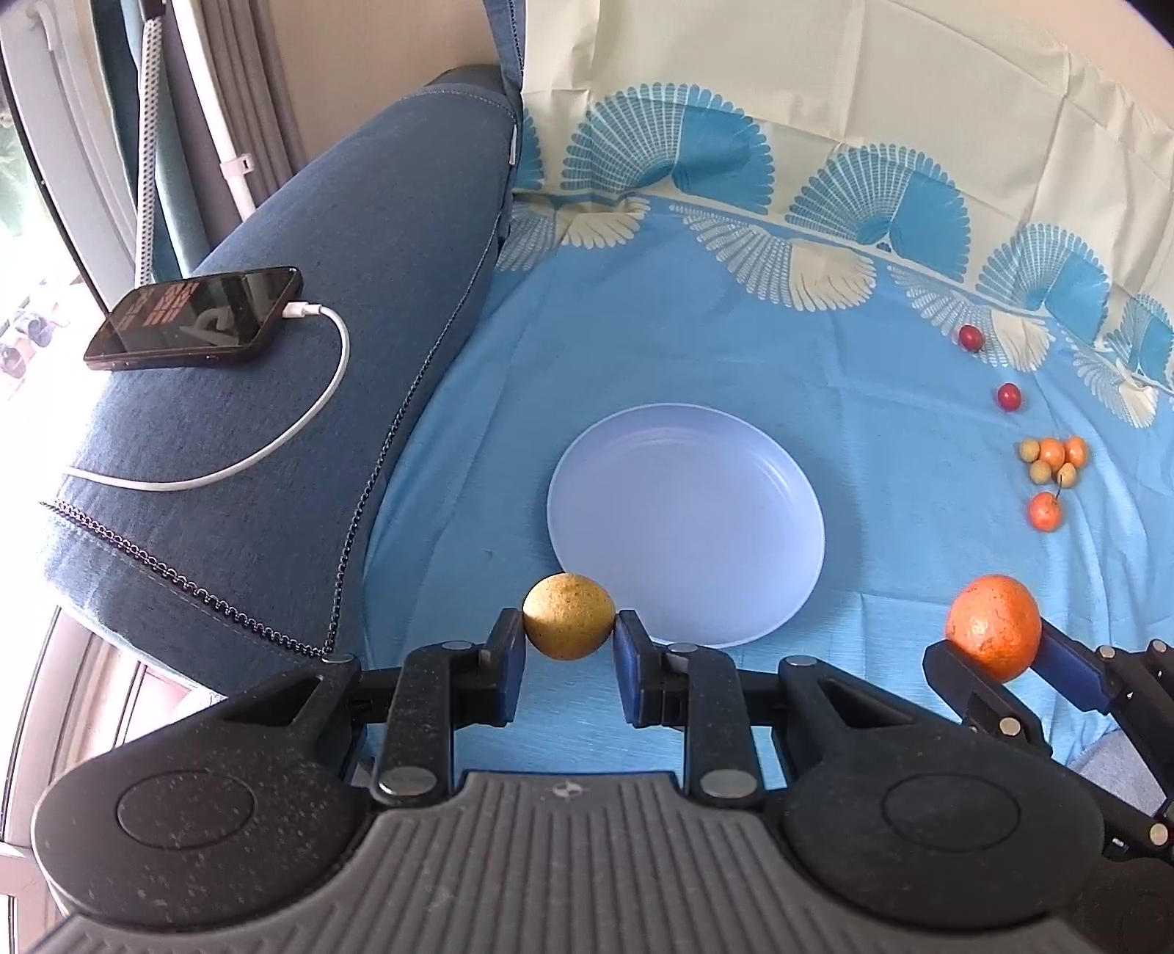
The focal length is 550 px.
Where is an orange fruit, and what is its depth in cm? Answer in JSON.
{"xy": [992, 621], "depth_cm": 13.5}
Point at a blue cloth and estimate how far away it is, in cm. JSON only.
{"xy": [890, 419], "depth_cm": 46.1}
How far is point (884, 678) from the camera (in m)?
0.326
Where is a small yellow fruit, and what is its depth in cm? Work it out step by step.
Position in the image: (569, 614)
Endpoints: (536, 584), (598, 647)
Size in the image = sqrt((598 - 536)**2 + (647 - 584)**2) = 88 px
True size ~ 2.2 cm
Distance from the camera = focal length * true size / size in the image = 550 * 2.2 / 88 = 13.8 cm
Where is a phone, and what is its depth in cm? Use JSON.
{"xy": [210, 319], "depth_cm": 26.2}
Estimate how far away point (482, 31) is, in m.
0.613
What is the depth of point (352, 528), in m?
0.342
